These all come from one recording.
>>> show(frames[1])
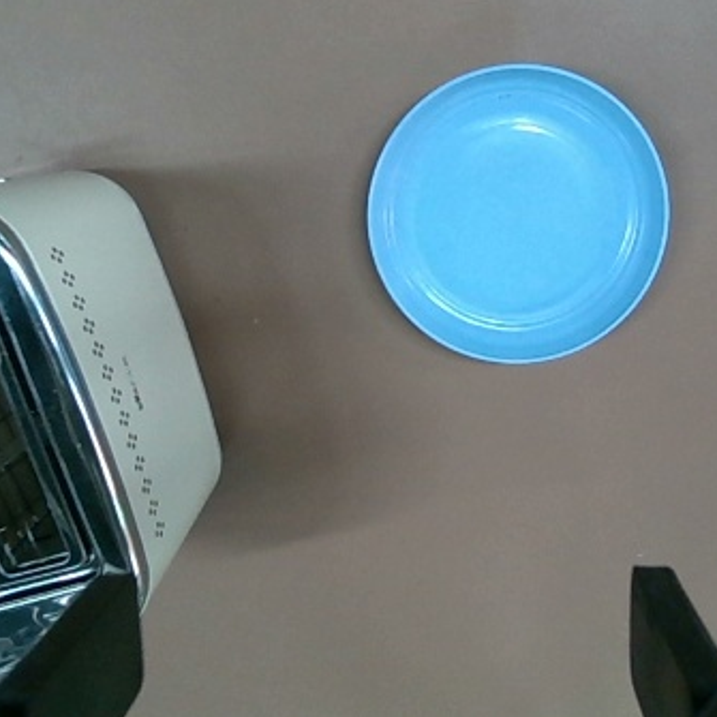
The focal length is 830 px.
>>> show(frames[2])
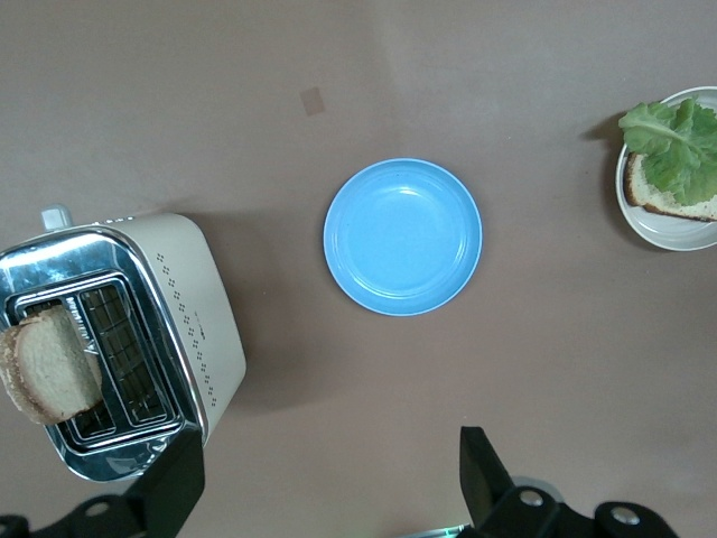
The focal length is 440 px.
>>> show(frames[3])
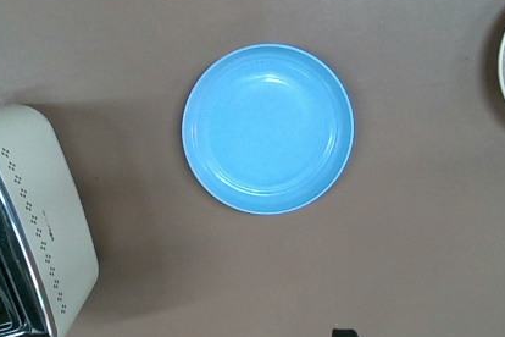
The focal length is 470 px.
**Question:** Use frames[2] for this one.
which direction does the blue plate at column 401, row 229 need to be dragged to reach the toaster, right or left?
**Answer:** Left

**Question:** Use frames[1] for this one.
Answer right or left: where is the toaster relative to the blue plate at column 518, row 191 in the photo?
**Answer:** Left

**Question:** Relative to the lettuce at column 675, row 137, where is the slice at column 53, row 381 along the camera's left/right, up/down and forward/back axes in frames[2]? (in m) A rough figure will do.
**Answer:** 0.65 meters left, 0.26 meters down, 0.14 meters back

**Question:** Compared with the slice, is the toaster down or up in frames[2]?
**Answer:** Up

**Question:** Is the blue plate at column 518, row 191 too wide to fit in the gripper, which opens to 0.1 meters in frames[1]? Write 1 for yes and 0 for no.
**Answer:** 1

